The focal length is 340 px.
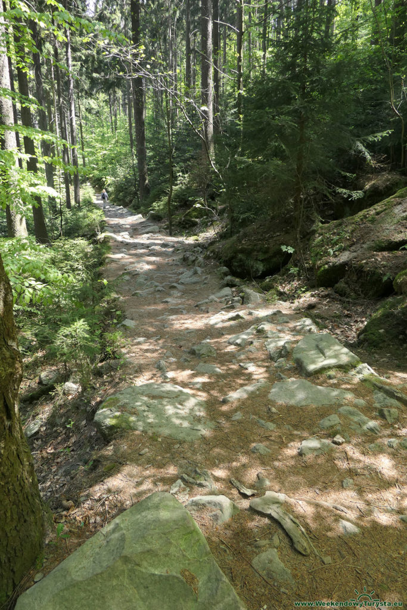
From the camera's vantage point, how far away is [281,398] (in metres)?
3.96

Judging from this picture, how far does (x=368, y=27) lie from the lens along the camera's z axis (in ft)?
45.0

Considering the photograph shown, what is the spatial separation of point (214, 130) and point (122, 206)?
1068cm

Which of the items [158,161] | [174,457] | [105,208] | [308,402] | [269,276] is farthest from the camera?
[105,208]

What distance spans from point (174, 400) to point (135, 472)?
1156 millimetres

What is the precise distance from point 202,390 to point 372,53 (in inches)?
422

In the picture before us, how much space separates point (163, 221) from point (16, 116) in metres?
14.3

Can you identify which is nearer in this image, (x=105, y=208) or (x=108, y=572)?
(x=108, y=572)

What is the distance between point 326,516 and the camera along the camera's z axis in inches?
94.0

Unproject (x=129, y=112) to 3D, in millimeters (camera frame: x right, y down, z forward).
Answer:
(-7447, -19368, 34750)

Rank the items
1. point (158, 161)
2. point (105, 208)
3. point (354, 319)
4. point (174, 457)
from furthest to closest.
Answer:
point (105, 208) > point (158, 161) > point (354, 319) > point (174, 457)

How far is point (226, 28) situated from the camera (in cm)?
2959

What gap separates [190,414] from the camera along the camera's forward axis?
378cm

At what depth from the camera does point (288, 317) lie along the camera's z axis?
627 centimetres

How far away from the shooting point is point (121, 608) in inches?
65.5

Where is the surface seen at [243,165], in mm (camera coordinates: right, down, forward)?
(953, -3323, 8234)

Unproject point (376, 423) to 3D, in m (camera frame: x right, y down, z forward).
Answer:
(1.67, 1.15, 3.32)

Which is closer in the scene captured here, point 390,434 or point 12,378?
point 12,378

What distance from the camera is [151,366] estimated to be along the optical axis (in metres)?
5.00

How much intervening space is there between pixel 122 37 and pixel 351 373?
6137mm

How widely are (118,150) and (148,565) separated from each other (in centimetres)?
4038

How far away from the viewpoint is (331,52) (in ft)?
23.4

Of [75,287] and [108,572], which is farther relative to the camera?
[75,287]
